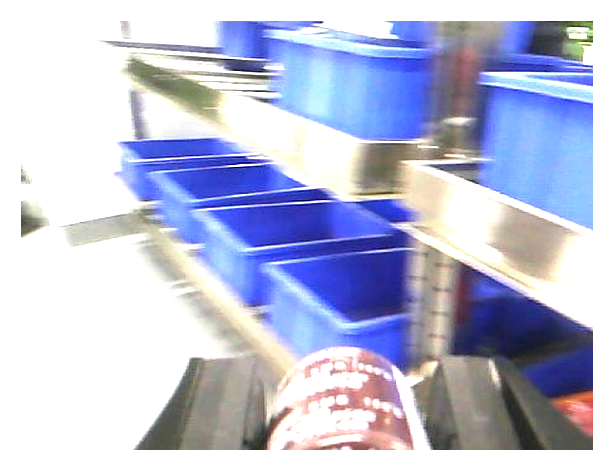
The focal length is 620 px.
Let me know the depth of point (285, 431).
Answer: ~9.5 cm
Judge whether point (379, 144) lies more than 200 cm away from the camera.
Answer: No
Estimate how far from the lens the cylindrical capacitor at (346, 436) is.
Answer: ~8.9 cm
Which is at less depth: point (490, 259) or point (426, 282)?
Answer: Point (490, 259)
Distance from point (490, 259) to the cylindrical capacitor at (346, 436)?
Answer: ~79.0 cm
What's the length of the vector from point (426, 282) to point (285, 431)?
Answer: ~99.1 cm
